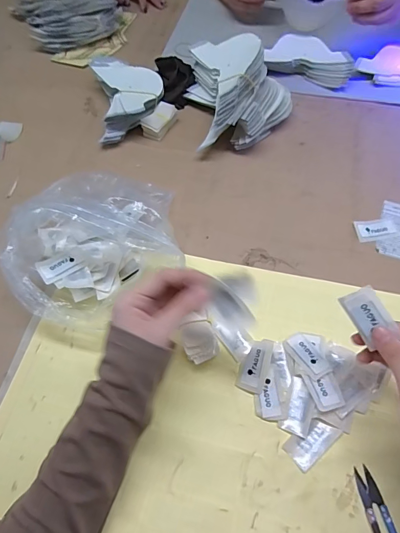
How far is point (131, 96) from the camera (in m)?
0.582
